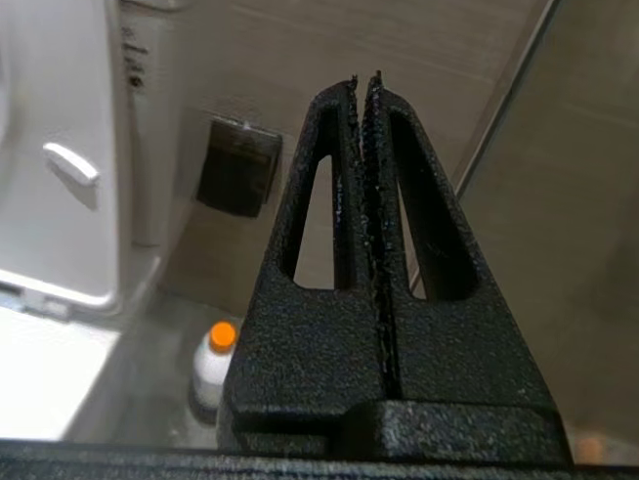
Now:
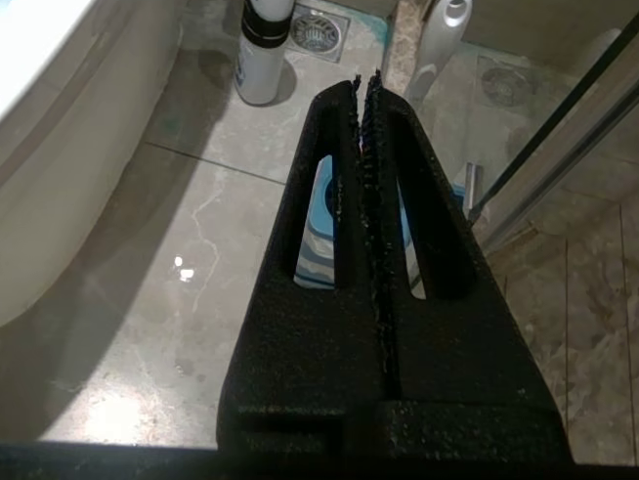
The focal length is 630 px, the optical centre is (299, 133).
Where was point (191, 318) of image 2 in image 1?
out of view
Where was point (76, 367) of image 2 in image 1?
out of view
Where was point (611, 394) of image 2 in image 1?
out of view
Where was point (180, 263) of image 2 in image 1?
out of view
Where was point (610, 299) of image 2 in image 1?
out of view
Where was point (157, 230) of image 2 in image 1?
out of view
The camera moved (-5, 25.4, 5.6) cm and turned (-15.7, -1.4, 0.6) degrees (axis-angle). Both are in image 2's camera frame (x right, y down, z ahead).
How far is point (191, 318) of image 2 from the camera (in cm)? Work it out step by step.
In image 1: out of view, so can't triangulate
Depth by eye ≈ 73.2 cm
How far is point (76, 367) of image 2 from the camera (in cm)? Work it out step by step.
In image 1: out of view, so can't triangulate
Depth by eye ≈ 67.8 cm
